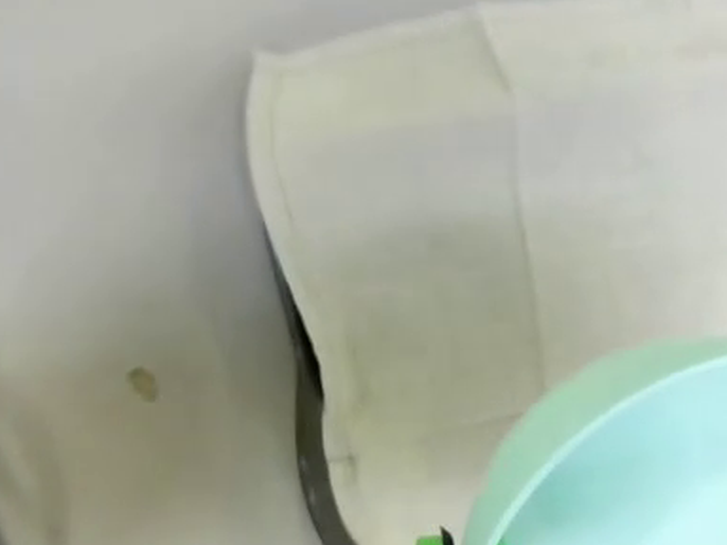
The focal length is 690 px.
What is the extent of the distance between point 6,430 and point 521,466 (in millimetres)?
243

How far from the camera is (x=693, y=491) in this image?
14.9cm

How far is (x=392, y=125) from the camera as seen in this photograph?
0.28m

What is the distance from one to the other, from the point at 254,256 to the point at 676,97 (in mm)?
196

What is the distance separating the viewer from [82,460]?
28.0cm

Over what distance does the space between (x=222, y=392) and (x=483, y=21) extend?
196mm

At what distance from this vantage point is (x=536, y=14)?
0.28 metres

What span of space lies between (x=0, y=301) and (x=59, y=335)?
3.0 cm

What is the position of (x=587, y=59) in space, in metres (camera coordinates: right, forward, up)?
(0.095, 0.278, 0.094)

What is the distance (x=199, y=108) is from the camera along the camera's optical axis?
0.27 metres

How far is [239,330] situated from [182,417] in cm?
4.6

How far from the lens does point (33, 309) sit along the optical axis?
0.27 m

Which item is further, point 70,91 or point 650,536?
point 70,91

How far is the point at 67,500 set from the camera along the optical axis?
0.922 ft

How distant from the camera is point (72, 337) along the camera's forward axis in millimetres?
274

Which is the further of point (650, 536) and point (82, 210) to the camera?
point (82, 210)

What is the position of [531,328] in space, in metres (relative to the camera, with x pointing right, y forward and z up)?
(0.070, 0.282, -0.023)

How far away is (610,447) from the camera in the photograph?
144 mm

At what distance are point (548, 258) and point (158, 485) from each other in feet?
0.65

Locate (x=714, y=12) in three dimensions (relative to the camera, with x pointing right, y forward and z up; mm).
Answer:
(158, 272, 123)
